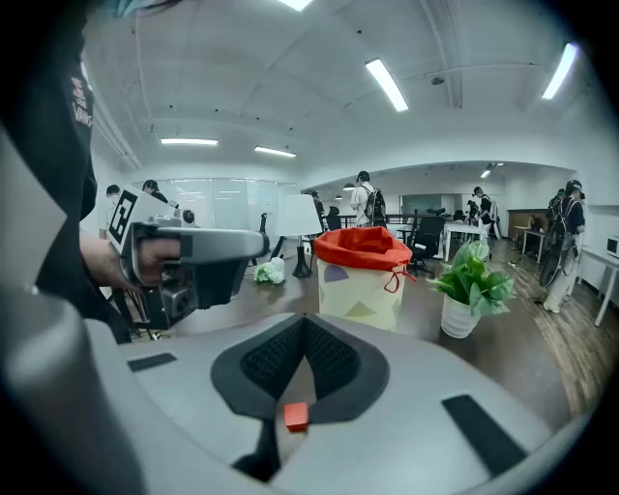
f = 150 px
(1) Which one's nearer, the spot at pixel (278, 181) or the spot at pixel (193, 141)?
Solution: The spot at pixel (193, 141).
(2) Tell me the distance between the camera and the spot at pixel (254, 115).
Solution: 2.77 m.
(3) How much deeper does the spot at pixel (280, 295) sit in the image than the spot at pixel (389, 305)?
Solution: 0.28 m.
